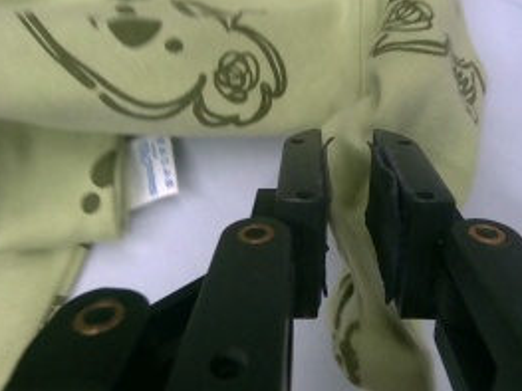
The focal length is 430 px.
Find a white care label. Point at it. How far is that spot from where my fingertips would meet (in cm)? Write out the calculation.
Where the fingertips would meet: pixel (347, 180), depth ~ 11.2 cm
White care label: pixel (153, 171), depth ~ 15.9 cm
Ahead = object depth - fingertip depth = 15.9 - 11.2 = 4.7 cm
Right of the fingertips ~ -6.7 cm
Down from the fingertips ~ 0.0 cm
Distance = sqrt(ahead**2 + right**2 + down**2) = sqrt(4.7**2 + (-6.7)**2 + 0.0**2) = 8.2 cm
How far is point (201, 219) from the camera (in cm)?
16.0
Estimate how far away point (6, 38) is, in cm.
11.4
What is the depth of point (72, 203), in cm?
14.7
